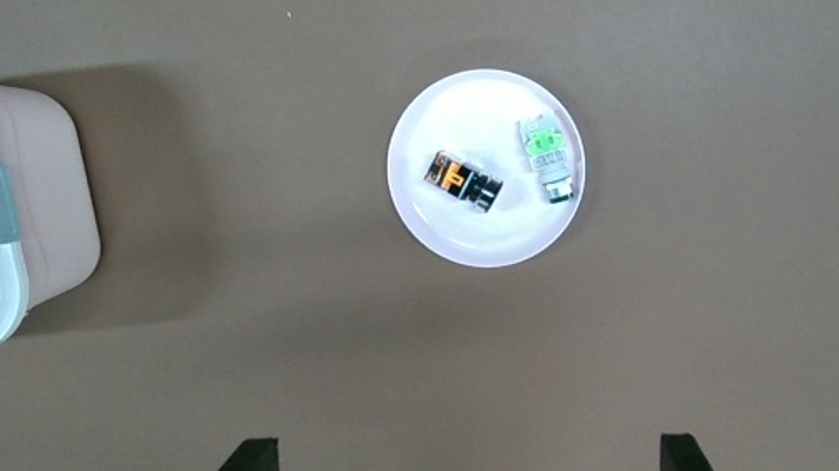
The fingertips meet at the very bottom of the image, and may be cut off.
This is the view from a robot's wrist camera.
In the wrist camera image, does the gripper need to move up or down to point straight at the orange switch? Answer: up
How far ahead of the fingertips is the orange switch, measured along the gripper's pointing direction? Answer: around 42.8 centimeters
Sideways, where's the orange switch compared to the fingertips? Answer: 3.1 centimeters to the left
